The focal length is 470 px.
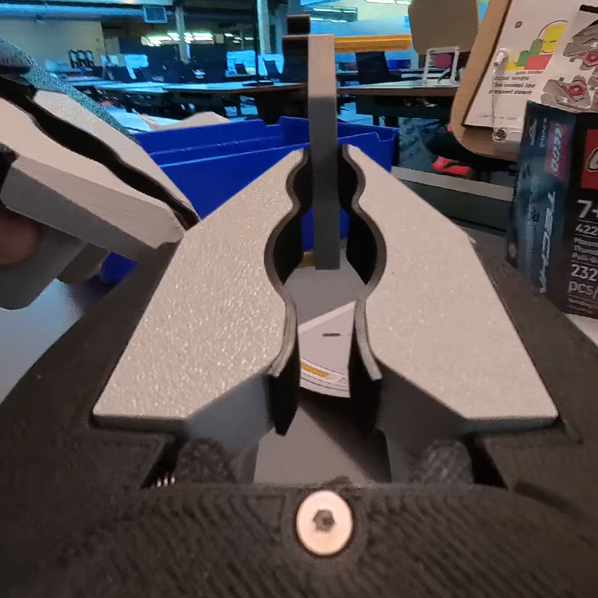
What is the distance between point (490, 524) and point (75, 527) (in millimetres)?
43

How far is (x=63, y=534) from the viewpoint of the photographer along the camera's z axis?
2.24 inches

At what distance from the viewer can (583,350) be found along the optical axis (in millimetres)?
74

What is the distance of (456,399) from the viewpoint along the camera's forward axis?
0.228 feet

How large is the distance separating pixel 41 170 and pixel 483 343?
0.12 meters

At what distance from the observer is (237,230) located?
9.8 centimetres

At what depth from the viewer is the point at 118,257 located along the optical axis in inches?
13.43

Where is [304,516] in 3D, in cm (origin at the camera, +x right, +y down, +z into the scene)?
(0.1, 2.2, 5.8)

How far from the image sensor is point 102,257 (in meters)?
0.18

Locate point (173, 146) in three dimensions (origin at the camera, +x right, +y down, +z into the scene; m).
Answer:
(-0.145, -0.182, 0.528)

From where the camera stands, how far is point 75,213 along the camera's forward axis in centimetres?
13.7

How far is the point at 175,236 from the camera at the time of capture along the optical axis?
15.0cm

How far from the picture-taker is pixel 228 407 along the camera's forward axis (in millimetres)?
72

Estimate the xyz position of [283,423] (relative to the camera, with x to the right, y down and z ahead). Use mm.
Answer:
(-2, 19, 87)
